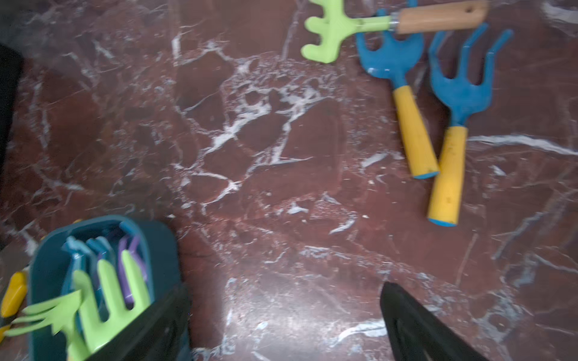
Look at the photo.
Q1. If the end effector travels 4 inches straight along where it's pointed, does it stop short of the blue fork at [391, 62]? Yes or no?
A1. Yes.

Q2. gripper to the blue fork at [391, 62]: go left or go right?
A2. Right.

Q3. Which vertical way does the arm shift, in its camera's picture, to aim straight at the blue fork at [391, 62]?
A3. Up.

